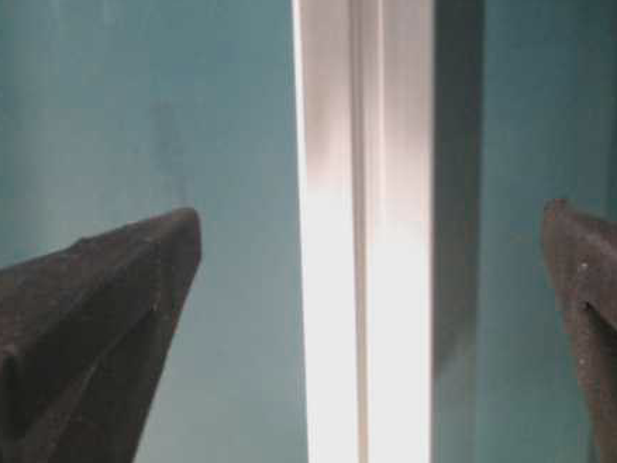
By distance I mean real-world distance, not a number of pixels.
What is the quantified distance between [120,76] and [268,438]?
0.11 m

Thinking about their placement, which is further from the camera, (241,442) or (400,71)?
(241,442)

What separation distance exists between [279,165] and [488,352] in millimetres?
82

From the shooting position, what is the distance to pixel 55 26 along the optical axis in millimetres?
236

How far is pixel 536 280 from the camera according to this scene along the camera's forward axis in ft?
0.85

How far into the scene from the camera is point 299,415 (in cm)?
27.3

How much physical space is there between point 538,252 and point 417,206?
0.07 m

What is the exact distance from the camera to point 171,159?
0.25 m

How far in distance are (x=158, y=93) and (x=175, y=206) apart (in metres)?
0.03

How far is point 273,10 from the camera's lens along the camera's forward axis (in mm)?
234

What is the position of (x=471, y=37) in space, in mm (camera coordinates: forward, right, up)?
(237, 43, 51)

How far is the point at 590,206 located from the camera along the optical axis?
0.25 metres

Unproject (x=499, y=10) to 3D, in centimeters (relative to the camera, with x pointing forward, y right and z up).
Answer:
(23.5, 5.0, 5.7)

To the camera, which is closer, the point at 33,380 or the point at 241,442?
the point at 33,380

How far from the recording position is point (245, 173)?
0.815ft

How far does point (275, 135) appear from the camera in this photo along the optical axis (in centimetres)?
24.5

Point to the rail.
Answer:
(365, 172)

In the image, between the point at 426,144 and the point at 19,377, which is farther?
the point at 426,144
